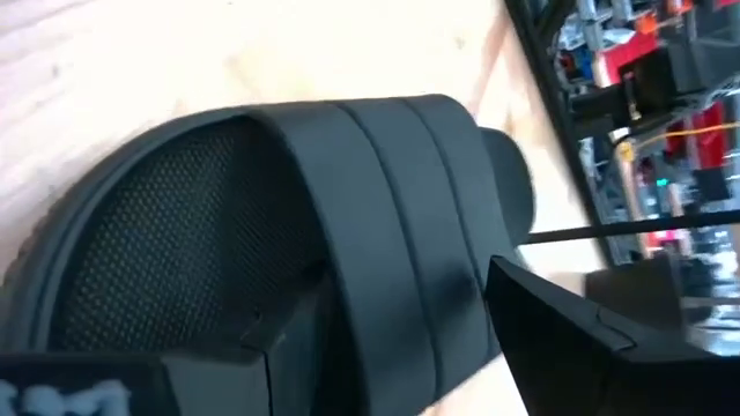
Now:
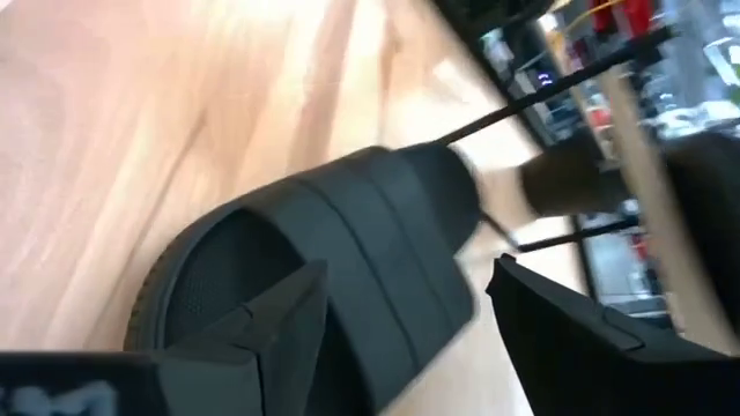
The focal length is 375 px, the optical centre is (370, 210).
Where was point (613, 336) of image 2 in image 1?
on the gripper
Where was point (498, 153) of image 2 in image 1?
[572, 256]
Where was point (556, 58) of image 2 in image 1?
[623, 167]
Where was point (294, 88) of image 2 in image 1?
hidden
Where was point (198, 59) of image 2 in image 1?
hidden
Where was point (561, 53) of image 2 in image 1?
[628, 165]
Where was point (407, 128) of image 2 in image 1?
hidden
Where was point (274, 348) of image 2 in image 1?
on the gripper
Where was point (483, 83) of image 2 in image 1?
[570, 183]
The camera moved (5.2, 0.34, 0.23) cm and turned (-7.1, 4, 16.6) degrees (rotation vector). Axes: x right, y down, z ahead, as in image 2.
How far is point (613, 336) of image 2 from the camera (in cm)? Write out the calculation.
In image 1: it moves with the camera, so can't triangulate
Depth ≈ 6.1 cm
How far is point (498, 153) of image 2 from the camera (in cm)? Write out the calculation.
In image 1: (572, 256)
Lens distortion: small
With the camera's turn undone = (572, 256) rotated by (7.1, -4, -16.6) degrees = (538, 155)
Parallax in x = 538 - 498 = 40 px
Pixels from centre = 538 - 370 = 168 px
Depth = (focal length * move right - pixels from centre * move ahead) / parallax = (375 * 5.2 - 168 * 0.23) / 40 = (1950 - 38.64) / 40 = 1911.36 / 40 = 47.8 cm
